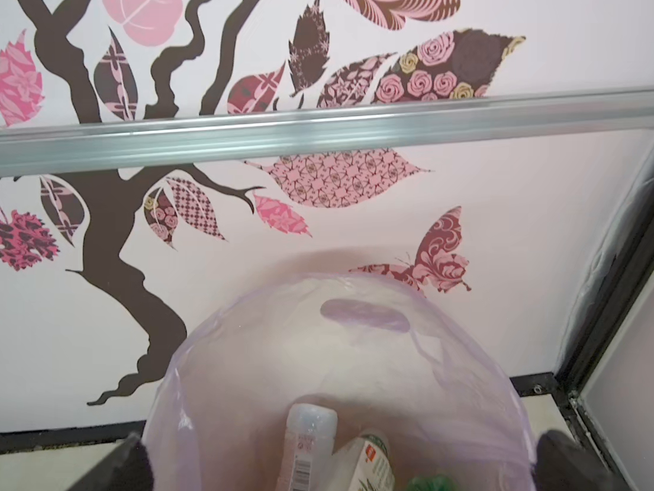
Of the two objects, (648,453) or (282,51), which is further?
(648,453)

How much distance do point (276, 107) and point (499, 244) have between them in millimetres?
326

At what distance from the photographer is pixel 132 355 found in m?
0.56

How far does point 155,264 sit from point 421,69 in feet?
1.18

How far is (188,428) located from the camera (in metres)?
0.30

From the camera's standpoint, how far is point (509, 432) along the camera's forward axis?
281 millimetres

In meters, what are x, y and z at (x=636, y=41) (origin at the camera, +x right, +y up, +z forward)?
(0.286, 0.175, 0.349)

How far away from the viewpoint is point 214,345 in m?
0.35

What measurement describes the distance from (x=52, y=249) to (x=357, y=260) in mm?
348

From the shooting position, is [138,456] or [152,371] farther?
[152,371]

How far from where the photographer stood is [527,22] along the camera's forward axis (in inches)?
13.17

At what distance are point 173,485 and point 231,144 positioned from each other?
0.25m

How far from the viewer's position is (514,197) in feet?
1.51

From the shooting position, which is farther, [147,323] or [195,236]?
[147,323]

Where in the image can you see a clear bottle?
(303, 462)

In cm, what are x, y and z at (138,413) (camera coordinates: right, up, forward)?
(-28.3, -23.4, 61.9)

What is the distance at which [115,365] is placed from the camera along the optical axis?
57.1 centimetres

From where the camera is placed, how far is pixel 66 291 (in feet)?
1.62
